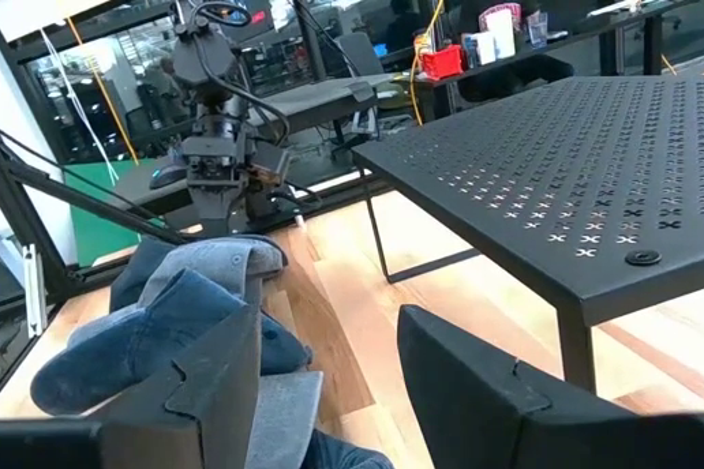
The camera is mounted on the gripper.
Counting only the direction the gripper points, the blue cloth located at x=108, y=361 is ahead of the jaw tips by 179 mm.
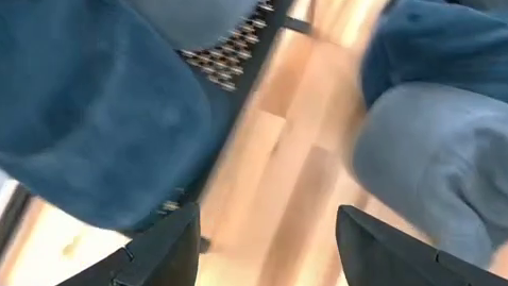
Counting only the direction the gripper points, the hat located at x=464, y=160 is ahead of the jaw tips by 220 mm.
